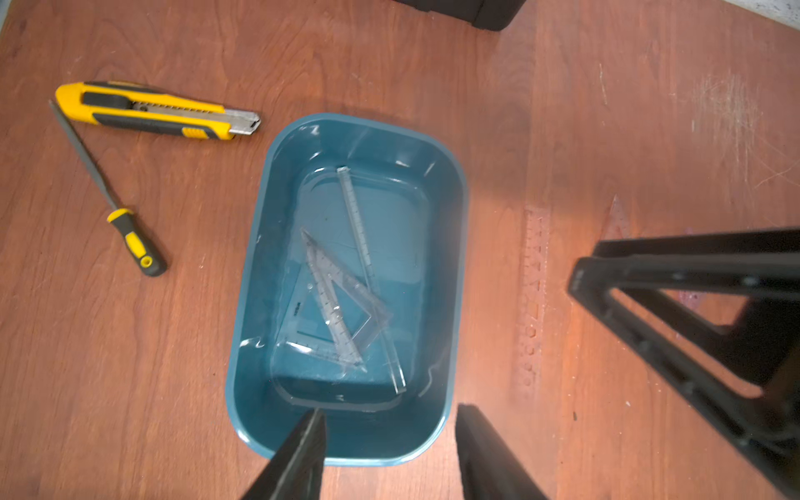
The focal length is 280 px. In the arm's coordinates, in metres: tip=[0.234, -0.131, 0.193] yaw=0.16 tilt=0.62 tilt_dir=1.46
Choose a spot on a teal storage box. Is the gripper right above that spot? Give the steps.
Teal storage box: pixel (409, 183)
Going straight down, the gripper lands at: (360, 333)
Offset right in the image ~ 0.050 m
Offset up in the image ~ 0.144 m
Image right, in the arm's axes = (cos(yaw), sin(yaw)) = (cos(0.16), sin(0.16)) = (0.987, 0.159)
Image up, in the arm's axes = (-sin(yaw), cos(yaw)) = (-0.159, 0.987)
Move = offset right * image right + offset up * image up = 0.050 * (0.987, 0.159) + 0.144 * (-0.159, 0.987) = (0.026, 0.150) m
Goal = tip + move = (0.234, -0.131) + (0.026, 0.150) = (0.260, 0.019) m
Distance to move = sqrt(0.026**2 + 0.150**2) = 0.152 m
Lined up (within 0.02 m)? 0.152 >= 0.02, so no
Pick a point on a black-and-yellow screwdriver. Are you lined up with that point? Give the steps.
Black-and-yellow screwdriver: pixel (151, 263)
Going straight down, the gripper lands at: (360, 333)
Offset right in the image ~ -0.180 m
Offset up in the image ~ 0.060 m
Image right, in the arm's axes = (cos(yaw), sin(yaw)) = (cos(0.16), sin(0.16)) = (0.987, 0.159)
Image up, in the arm's axes = (-sin(yaw), cos(yaw)) = (-0.159, 0.987)
Move = offset right * image right + offset up * image up = -0.180 * (0.987, 0.159) + 0.060 * (-0.159, 0.987) = (-0.187, 0.031) m
Goal = tip + move = (0.234, -0.131) + (-0.187, 0.031) = (0.047, -0.100) m
Distance to move = sqrt((-0.187)**2 + 0.031**2) = 0.190 m
Lined up (within 0.02 m)? 0.190 >= 0.02, so no
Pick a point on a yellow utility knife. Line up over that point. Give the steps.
Yellow utility knife: pixel (123, 105)
Going straight down, the gripper lands at: (360, 333)
Offset right in the image ~ -0.210 m
Offset up in the image ~ 0.189 m
Image right, in the arm's axes = (cos(yaw), sin(yaw)) = (cos(0.16), sin(0.16)) = (0.987, 0.159)
Image up, in the arm's axes = (-sin(yaw), cos(yaw)) = (-0.159, 0.987)
Move = offset right * image right + offset up * image up = -0.210 * (0.987, 0.159) + 0.189 * (-0.159, 0.987) = (-0.237, 0.153) m
Goal = tip + move = (0.234, -0.131) + (-0.237, 0.153) = (-0.003, 0.022) m
Distance to move = sqrt((-0.237)**2 + 0.153**2) = 0.282 m
Lined up before moving (within 0.02 m)? 0.282 >= 0.02, so no
